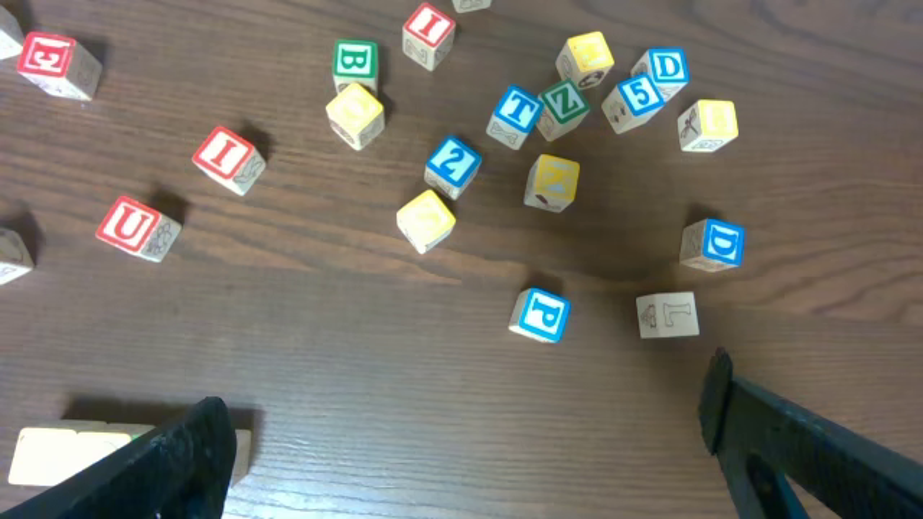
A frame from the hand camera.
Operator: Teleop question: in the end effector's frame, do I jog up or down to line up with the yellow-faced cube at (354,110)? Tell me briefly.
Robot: It's up in the gripper's frame.
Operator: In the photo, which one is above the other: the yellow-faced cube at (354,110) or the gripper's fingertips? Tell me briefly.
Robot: The yellow-faced cube at (354,110) appears above the gripper's fingertips in the photo.
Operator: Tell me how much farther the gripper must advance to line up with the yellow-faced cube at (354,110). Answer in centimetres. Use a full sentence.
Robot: The yellow-faced cube at (354,110) lies ahead of the gripper tips, along the gripper axis, by 27.0 centimetres.
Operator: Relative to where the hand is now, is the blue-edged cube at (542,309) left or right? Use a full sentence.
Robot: To grasp the blue-edged cube at (542,309), the jaws have to slide right.
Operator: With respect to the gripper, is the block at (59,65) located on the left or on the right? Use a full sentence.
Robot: The lateral correction needed for the block at (59,65) is to the left.
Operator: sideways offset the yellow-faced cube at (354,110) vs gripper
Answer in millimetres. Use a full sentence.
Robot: Seen from the wrist camera, the yellow-faced cube at (354,110) is offset from the fingertips by 74 millimetres to the left.
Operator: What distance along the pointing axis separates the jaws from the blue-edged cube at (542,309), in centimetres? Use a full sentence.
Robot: Along the gripper's pointing direction, the blue-edged cube at (542,309) lies ahead of the fingertips by 20.3 centimetres.
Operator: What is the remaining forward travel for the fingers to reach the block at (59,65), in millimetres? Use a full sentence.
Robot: The along-axis distance from the fingertips to the block at (59,65) works out to 261 millimetres.
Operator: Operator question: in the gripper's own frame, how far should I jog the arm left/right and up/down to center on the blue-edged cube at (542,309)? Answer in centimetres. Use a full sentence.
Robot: The gripper should go 5.7 centimetres to the right and 9.3 centimetres down.
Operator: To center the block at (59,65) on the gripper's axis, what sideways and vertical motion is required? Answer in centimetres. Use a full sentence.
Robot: The gripper should go 26.7 centimetres to the left and 5.9 centimetres up.
